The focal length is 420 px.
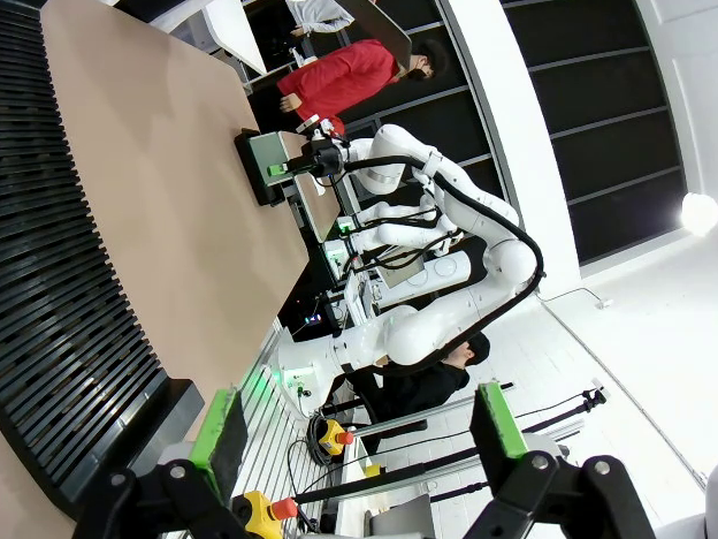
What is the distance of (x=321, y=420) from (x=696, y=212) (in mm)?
3003

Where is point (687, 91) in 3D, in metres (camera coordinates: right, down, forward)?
(4.163, -2.292, 3.759)

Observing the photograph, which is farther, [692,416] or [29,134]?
[692,416]

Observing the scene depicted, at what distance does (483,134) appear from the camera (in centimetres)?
463.7

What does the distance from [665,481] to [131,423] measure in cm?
304.7

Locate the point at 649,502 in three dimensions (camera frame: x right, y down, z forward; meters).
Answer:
(1.861, 1.481, 1.896)

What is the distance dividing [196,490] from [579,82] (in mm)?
5480

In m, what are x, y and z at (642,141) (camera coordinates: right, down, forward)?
(3.723, -1.711, 4.423)

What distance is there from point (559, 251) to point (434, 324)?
439.1 cm

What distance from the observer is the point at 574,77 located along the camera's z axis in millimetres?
4220

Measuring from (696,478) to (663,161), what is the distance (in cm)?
436.0

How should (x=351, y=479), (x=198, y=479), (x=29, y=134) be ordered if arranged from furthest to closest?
(x=351, y=479) > (x=29, y=134) > (x=198, y=479)

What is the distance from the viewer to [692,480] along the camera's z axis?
5.995 feet

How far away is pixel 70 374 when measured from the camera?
0.245m

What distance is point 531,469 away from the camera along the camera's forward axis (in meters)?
0.092

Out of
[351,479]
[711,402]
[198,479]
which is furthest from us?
[711,402]

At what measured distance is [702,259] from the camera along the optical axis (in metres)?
3.898

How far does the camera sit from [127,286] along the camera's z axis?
378mm

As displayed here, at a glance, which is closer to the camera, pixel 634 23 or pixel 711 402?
pixel 711 402

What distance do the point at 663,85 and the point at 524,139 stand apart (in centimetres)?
243.9

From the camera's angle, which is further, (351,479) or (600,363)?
(600,363)

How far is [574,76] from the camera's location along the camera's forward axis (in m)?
4.215

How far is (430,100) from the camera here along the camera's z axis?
4.524 m
